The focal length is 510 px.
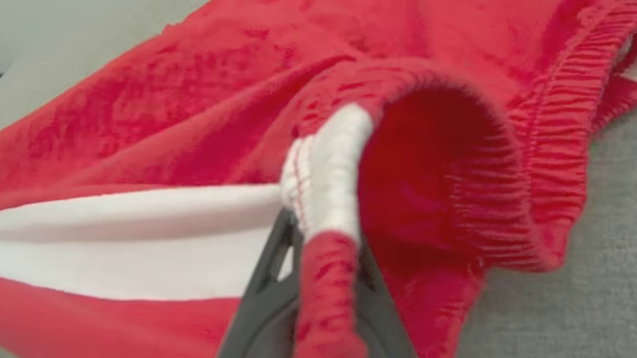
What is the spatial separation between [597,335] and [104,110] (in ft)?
0.668

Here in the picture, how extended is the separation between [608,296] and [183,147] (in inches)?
5.39

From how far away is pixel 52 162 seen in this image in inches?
9.03

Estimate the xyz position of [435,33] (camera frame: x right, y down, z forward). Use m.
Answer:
(0.042, -0.052, 0.185)

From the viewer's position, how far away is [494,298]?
0.153 metres

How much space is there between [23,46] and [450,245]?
1207 mm

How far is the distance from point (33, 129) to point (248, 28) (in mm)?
113

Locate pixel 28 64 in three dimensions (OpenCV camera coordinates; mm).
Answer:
(-317, -126, 545)

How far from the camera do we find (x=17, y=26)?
1044 mm

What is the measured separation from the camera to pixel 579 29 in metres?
0.164

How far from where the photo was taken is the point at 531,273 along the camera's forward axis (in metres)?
0.141

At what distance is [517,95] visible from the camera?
0.518 ft

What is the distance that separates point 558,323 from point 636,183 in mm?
47

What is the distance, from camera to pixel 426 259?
0.145 meters

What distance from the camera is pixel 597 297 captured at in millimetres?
141

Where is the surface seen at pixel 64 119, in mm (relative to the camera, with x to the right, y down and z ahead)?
(-117, -27, 231)

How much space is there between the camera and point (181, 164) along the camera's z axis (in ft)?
0.587
